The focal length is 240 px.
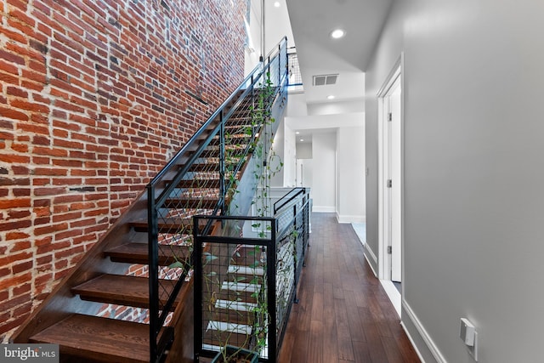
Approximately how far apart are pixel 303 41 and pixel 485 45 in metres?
2.34

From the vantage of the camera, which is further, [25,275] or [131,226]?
[131,226]

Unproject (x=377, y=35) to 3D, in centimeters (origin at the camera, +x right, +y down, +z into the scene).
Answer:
(120, -166, 278)

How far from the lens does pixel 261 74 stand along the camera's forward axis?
3.20m

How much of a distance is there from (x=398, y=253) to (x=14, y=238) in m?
3.31

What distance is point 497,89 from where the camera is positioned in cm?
95

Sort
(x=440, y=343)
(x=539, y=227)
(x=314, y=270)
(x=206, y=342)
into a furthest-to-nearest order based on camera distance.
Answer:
1. (x=314, y=270)
2. (x=206, y=342)
3. (x=440, y=343)
4. (x=539, y=227)

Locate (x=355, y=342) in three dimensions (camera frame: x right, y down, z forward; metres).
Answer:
(0.62, 1.19, 1.81)

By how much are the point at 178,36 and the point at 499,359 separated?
148 inches

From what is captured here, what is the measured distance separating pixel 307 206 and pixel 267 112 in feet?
5.50

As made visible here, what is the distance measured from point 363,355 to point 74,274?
2.12 meters

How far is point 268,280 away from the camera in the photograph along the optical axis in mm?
1450

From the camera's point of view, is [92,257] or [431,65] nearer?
[431,65]

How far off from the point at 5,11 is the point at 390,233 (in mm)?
3591

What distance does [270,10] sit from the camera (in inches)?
297

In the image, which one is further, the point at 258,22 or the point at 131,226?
the point at 258,22

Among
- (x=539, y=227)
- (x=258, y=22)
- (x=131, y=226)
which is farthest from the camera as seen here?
(x=258, y=22)

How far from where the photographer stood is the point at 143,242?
2328 millimetres

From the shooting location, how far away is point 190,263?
5.76ft

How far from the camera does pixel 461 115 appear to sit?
1.20m

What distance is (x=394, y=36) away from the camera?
2.23 metres

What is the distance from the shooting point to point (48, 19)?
64.0 inches

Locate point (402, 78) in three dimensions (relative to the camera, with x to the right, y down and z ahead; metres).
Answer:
(1.08, -0.85, 2.02)
